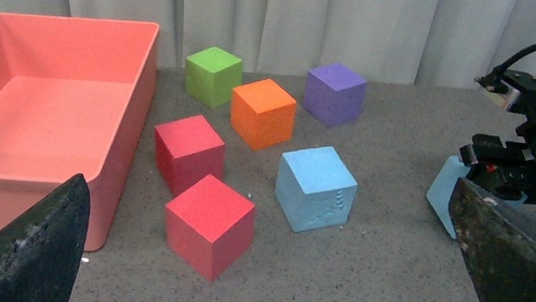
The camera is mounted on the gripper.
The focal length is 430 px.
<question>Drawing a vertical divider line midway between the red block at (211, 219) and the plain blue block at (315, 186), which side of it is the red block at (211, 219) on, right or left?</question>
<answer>Left.</answer>
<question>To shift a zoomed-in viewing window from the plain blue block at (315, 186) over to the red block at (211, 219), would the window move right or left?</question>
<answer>Left.</answer>
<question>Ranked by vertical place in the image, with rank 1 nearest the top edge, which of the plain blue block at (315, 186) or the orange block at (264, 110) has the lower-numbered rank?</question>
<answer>The orange block.</answer>
